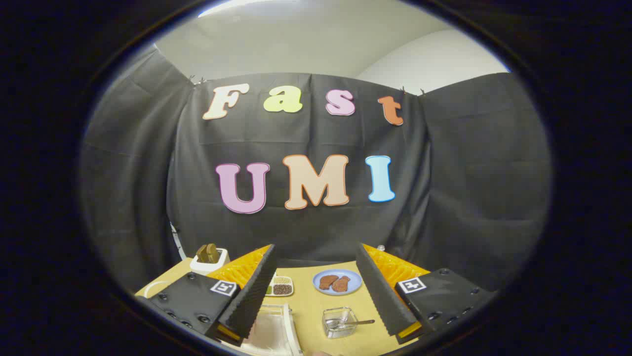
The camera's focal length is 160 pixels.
The camera sees the round blue plate @ x=337, y=282 at a depth of 55 centimeters.
The distance between the camera and the point at x=343, y=143 comes out to 89 centimeters.
From the lens, the point at x=217, y=189 is about 75 centimeters away.
